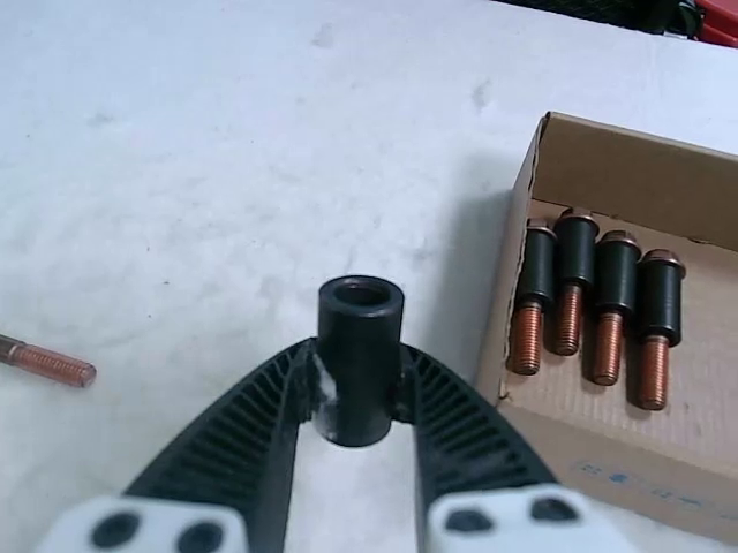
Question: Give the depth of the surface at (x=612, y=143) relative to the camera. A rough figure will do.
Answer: 233 millimetres.

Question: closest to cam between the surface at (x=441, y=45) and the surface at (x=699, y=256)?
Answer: The surface at (x=699, y=256).

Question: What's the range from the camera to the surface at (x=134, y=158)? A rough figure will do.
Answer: 270 millimetres.

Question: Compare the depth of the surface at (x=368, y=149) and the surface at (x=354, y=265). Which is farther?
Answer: The surface at (x=368, y=149).

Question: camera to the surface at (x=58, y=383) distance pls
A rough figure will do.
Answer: 198 millimetres.

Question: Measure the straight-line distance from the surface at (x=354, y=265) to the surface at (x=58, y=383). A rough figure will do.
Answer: 126 millimetres.

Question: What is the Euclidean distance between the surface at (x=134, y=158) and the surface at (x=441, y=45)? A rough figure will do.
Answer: 210 millimetres.

